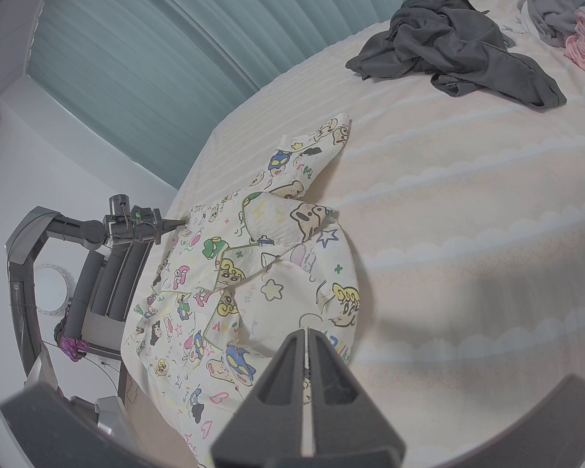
the surface at x=165, y=297 compared to the surface at x=462, y=219, nearer - The surface at x=462, y=219.
depth at the surface at x=140, y=199 - 183.0 cm.
closest to lens, the surface at x=289, y=203 or the surface at x=188, y=95 - The surface at x=289, y=203.
distance camera to the surface at x=303, y=313 - 17.6 cm.
Distance (the surface at x=289, y=203, the surface at x=188, y=95) - 173.5 cm.
the surface at x=335, y=135 z distance from camera - 26.1 cm.
